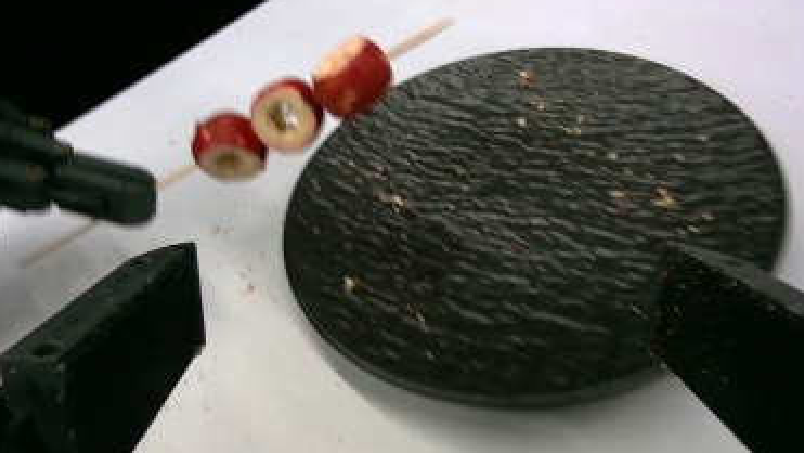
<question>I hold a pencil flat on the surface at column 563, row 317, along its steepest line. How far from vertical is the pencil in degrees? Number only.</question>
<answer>78</answer>
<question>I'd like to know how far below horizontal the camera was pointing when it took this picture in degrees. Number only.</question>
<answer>46</answer>
